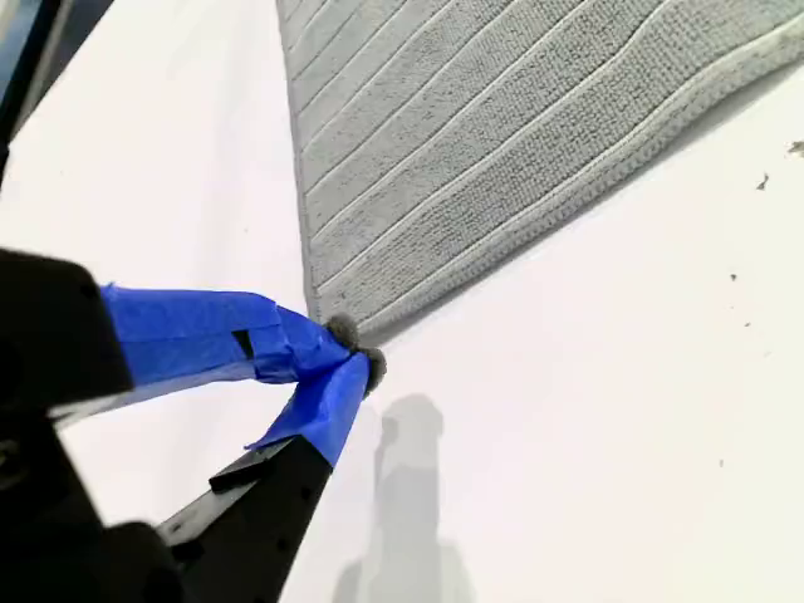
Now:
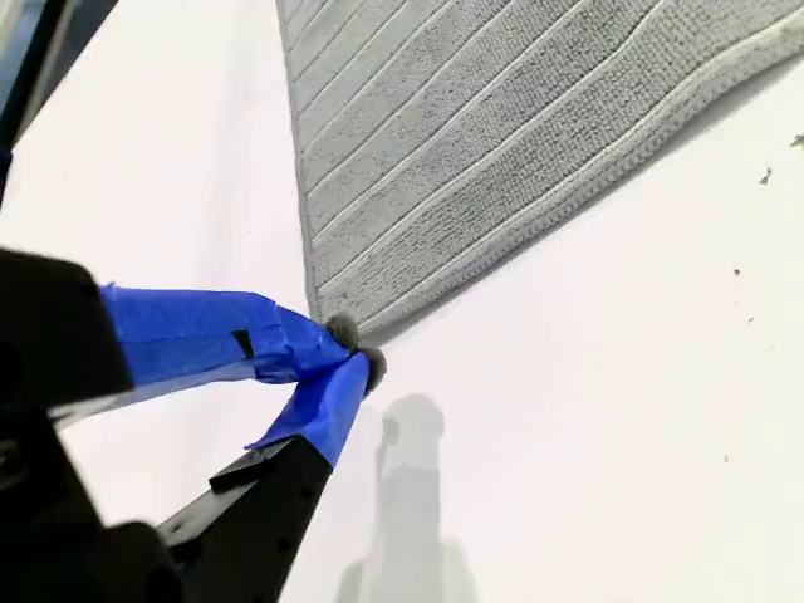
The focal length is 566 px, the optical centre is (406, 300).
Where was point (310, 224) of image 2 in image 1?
[309, 223]
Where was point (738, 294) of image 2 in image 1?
[734, 299]
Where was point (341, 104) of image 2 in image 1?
[340, 105]
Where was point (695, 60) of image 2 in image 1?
[694, 66]
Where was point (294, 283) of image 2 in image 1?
[292, 283]
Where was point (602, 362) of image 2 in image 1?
[600, 364]
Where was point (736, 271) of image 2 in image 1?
[733, 276]
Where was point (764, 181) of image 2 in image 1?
[761, 187]
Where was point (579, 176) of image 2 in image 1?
[578, 179]
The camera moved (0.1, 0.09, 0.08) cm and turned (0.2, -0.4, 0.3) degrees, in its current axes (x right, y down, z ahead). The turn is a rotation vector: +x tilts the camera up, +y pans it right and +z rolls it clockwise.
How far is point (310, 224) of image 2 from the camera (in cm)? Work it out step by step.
In image 1: (309, 223)
Lens distortion: small
With the camera's turn undone = (309, 223) rotated by (-0.2, 0.4, -0.3) degrees = (313, 226)
Shift in x = 313 - 310 = 3 px, too small to triangulate
Estimated depth ≈ 22.4 cm
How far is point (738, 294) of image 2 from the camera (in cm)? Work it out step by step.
In image 1: (734, 299)
Lens distortion: small
With the camera's turn undone = (734, 299) rotated by (-0.2, 0.4, -0.3) degrees = (739, 299)
Shift in y = 299 - 294 = 5 px, too small to triangulate
Estimated depth ≈ 11.4 cm
